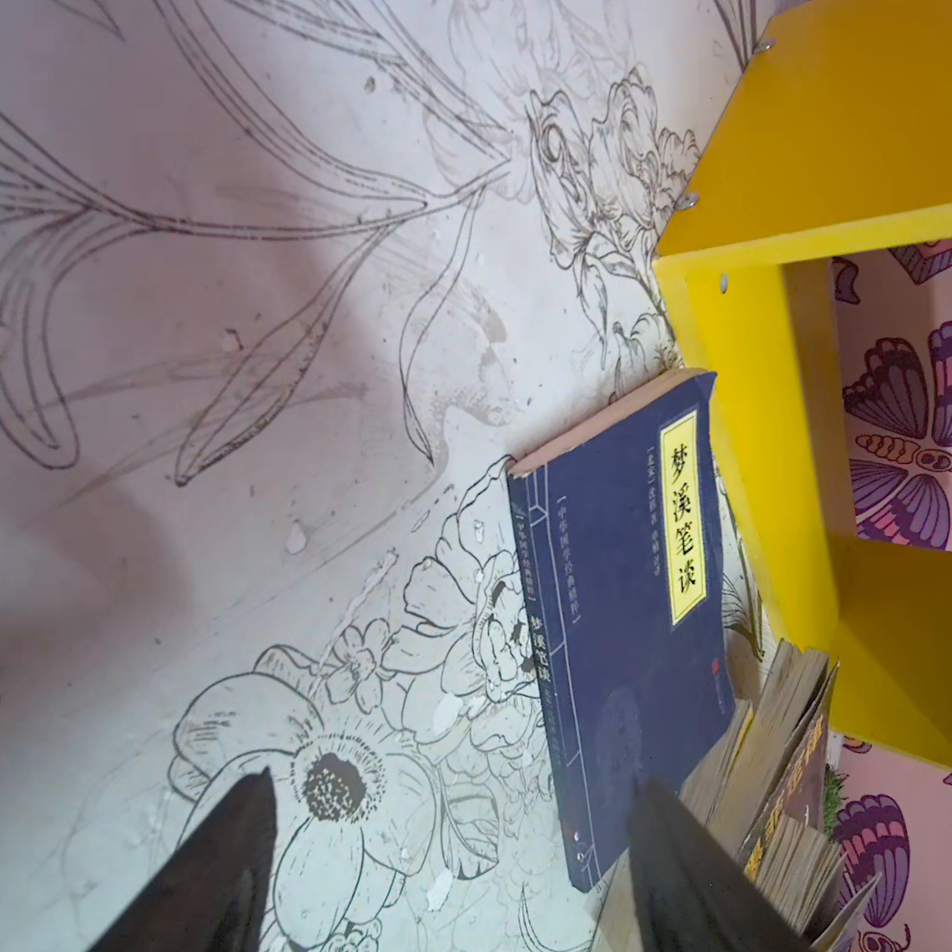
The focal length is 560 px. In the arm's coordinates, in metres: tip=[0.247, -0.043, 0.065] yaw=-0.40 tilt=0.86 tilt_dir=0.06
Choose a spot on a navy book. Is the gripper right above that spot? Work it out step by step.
Navy book: pixel (612, 495)
Going straight down, the gripper lands at: (268, 697)
Gap right in the picture ≈ 0.140 m
Gap up in the picture ≈ 0.032 m
Picture right, in the arm's axes = (cos(yaw), sin(yaw)) = (cos(-0.40), sin(-0.40)) = (0.921, -0.389)
Picture up, in the arm's axes = (-sin(yaw), cos(yaw)) = (0.389, 0.921)
Move = gap right · picture right + gap up · picture up = 0.140 · (0.921, -0.389) + 0.032 · (0.389, 0.921) = (0.141, -0.025) m
New position = tip + move = (0.247, -0.043) + (0.141, -0.025) = (0.388, -0.068) m
Distance to move = √(0.141² + (-0.025)²) = 0.143 m
Lined up (within 0.02 m)? 0.143 ≥ 0.02, so no
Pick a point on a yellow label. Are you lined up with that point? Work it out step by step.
Yellow label: pixel (678, 435)
Going straight down, the gripper lands at: (268, 697)
Gap right in the picture ≈ 0.189 m
Gap up in the picture ≈ 0.053 m
Picture right, in the arm's axes = (cos(yaw), sin(yaw)) = (cos(-0.40), sin(-0.40)) = (0.921, -0.389)
Picture up, in the arm's axes = (-sin(yaw), cos(yaw)) = (0.389, 0.921)
Move = gap right · picture right + gap up · picture up = 0.189 · (0.921, -0.389) + 0.053 · (0.389, 0.921) = (0.195, -0.025) m
New position = tip + move = (0.247, -0.043) + (0.195, -0.025) = (0.442, -0.068) m
Distance to move = √(0.195² + (-0.025)²) = 0.197 m
Lined up (within 0.02 m)? 0.197 ≥ 0.02, so no
